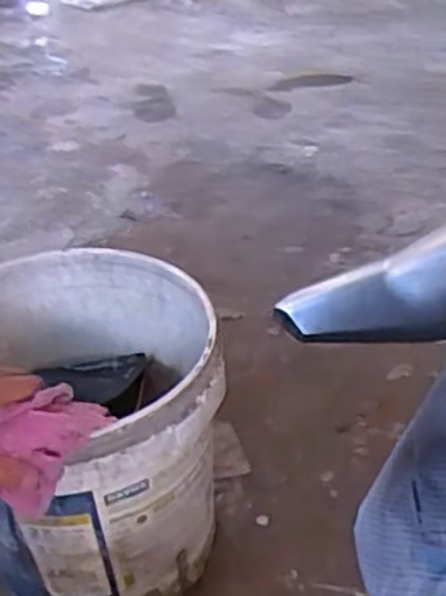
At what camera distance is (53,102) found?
2.311 metres

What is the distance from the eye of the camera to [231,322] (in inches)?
53.67

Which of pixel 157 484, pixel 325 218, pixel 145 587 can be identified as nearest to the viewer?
pixel 157 484

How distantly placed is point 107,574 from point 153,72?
1.915m

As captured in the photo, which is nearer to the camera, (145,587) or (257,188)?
(145,587)

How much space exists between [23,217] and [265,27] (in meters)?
1.486

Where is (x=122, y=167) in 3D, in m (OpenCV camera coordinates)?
(-0.237, -0.308, 1.893)

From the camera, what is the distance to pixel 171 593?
0.893 metres

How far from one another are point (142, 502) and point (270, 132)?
4.804ft

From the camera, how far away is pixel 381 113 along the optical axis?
2.155 meters

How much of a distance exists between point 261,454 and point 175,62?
1779 millimetres

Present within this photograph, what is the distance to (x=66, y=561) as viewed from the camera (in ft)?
2.554

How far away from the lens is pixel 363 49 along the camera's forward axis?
2.603 m

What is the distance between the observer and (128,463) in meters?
0.681

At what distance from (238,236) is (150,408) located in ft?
3.252

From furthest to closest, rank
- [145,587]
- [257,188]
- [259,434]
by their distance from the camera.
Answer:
[257,188] > [259,434] > [145,587]

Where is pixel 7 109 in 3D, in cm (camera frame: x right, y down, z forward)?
(-59.8, -52.1, 226.1)

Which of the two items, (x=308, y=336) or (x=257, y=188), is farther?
(x=257, y=188)

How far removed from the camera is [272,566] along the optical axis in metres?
0.938

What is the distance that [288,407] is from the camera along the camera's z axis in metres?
1.188

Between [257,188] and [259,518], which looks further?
[257,188]

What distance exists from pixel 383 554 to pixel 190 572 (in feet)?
1.254

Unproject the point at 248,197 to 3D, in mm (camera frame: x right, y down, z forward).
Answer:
(61, -229, 1790)
